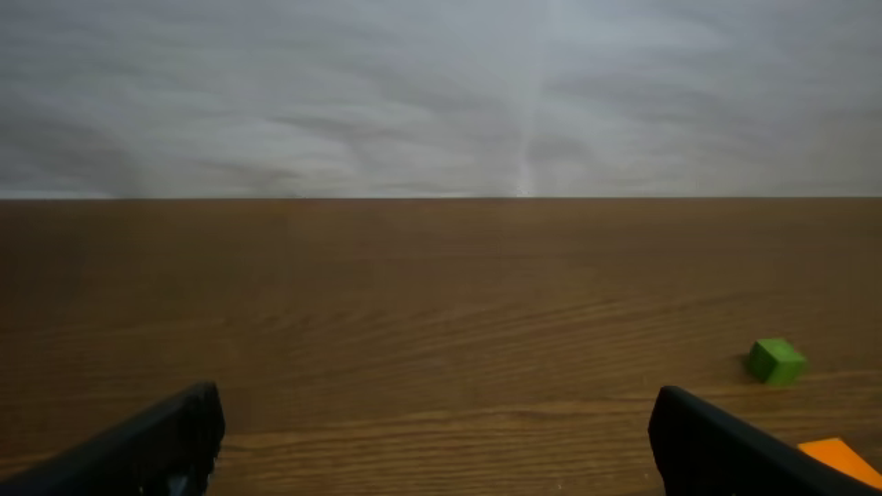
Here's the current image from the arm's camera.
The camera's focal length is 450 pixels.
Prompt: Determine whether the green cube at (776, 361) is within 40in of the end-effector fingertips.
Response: yes

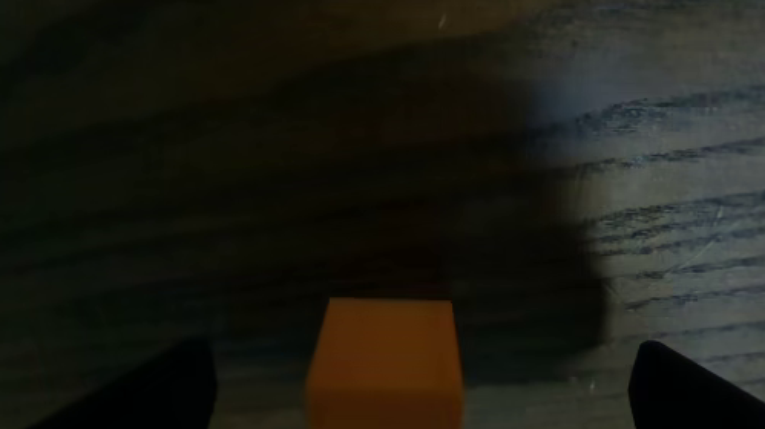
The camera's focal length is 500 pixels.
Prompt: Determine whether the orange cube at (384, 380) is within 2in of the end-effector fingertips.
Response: yes

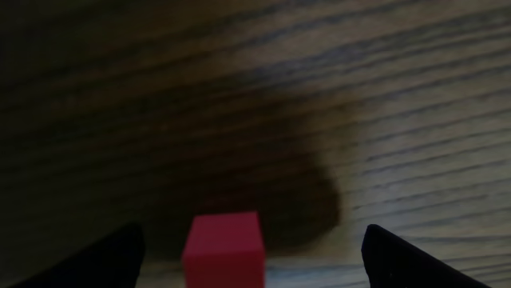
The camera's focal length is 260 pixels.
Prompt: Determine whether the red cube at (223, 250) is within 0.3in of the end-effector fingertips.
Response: no

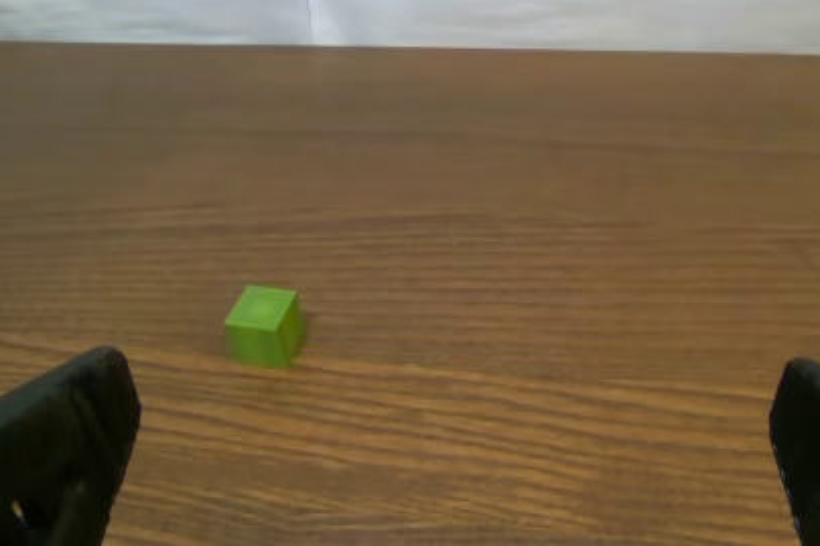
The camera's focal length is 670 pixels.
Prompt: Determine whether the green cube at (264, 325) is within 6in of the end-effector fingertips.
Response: no

